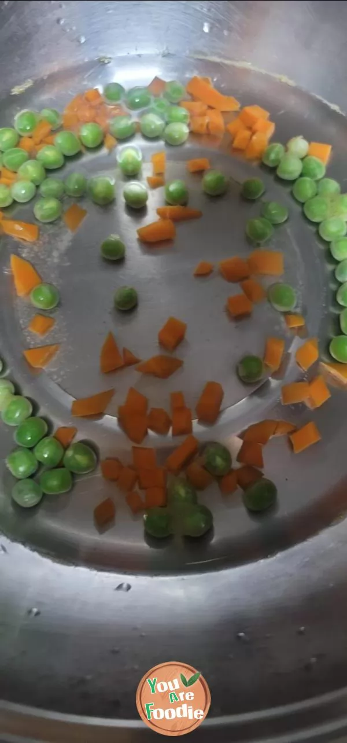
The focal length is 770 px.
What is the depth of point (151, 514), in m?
0.201
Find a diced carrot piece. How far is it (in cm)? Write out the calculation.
Location: (211, 95)
Endpoints: (188, 83), (237, 110)
Apparent size = sqrt((237 - 188)**2 + (110 - 83)**2) = 56 px
Real size ~ 1.9 cm
Depth = focal length * real size / apparent size = 770 * 1.9 / 56 = 26.1 cm
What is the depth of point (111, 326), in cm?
22.6
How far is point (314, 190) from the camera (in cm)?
23.8
